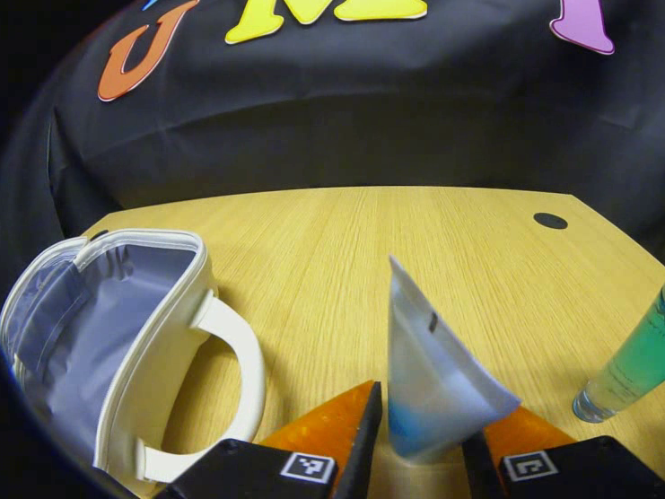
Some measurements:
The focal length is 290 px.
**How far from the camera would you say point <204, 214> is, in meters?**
0.46 metres

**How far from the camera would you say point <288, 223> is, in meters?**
0.38 metres

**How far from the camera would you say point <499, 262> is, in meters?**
0.25 metres

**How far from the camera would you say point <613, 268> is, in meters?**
0.21 metres

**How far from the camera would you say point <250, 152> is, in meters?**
0.47 metres

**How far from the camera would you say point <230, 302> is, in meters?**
0.26 metres

